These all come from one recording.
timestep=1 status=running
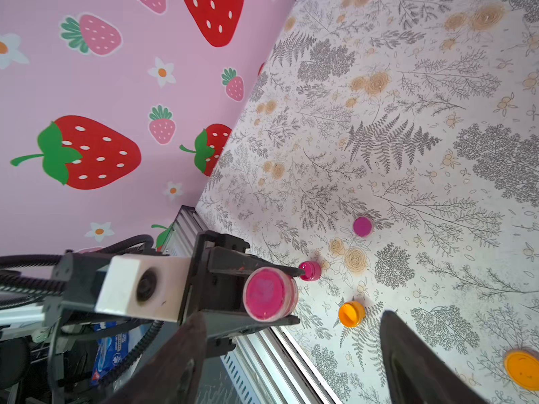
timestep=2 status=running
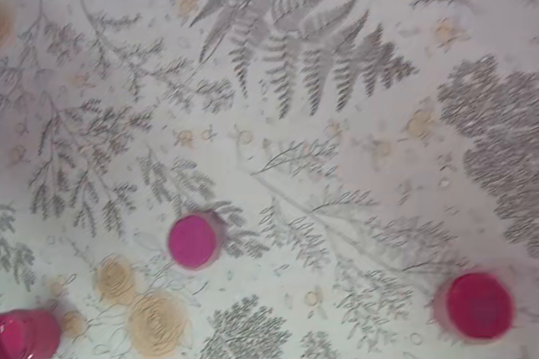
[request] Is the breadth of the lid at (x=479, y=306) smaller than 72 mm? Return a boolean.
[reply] True
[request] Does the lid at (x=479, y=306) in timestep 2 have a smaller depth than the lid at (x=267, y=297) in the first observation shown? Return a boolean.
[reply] False
